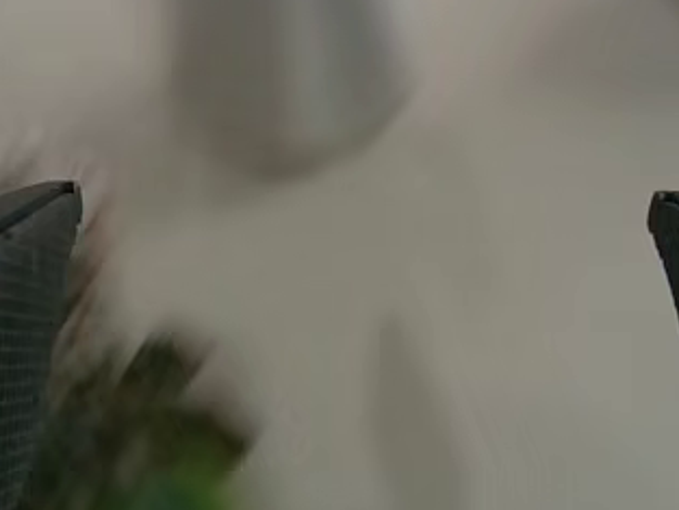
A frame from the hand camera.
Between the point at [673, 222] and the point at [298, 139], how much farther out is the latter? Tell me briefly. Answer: by 17.3cm
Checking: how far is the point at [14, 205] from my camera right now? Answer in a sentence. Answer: That's 8.9cm.
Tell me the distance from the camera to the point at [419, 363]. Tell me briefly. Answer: About 22.7cm.
